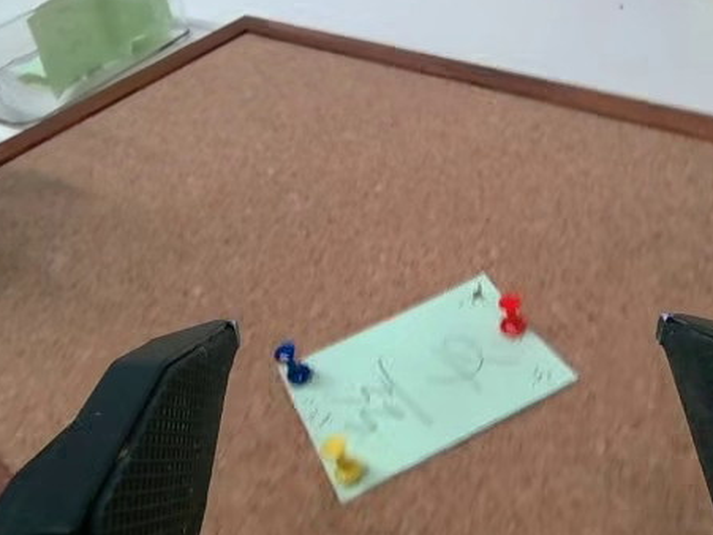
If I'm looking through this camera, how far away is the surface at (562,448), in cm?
16.1 cm
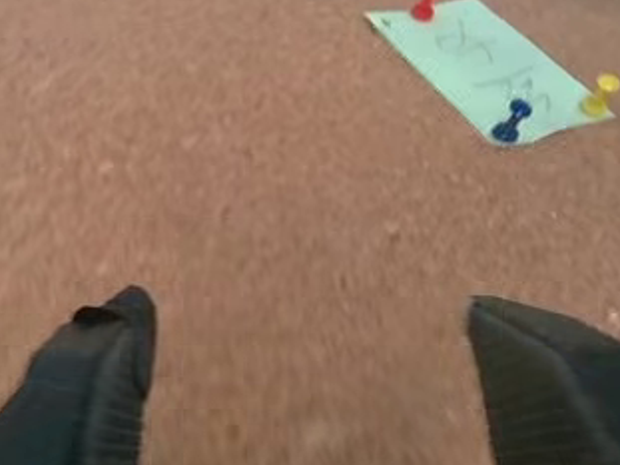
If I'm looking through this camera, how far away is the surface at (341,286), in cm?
19.0 cm
